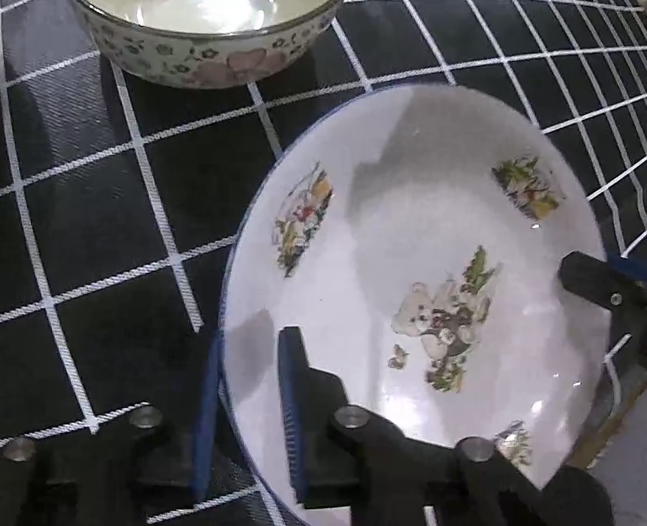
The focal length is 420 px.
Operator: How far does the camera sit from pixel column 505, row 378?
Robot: ~6.8in
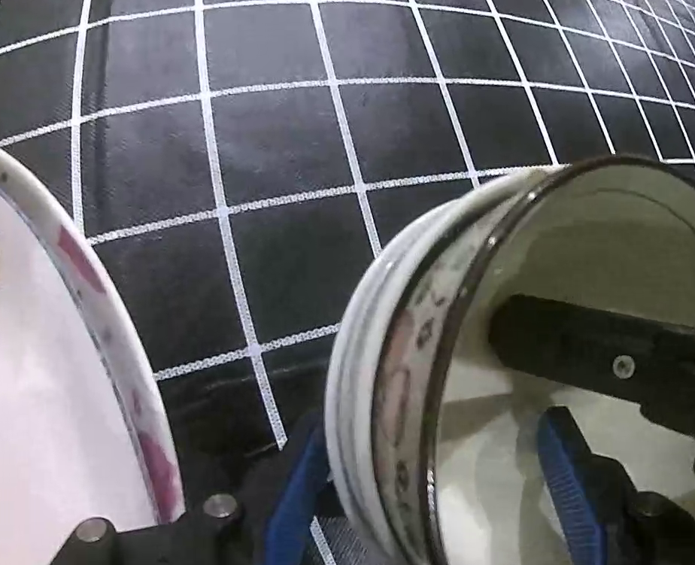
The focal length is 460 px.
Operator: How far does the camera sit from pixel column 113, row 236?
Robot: ~5.7in
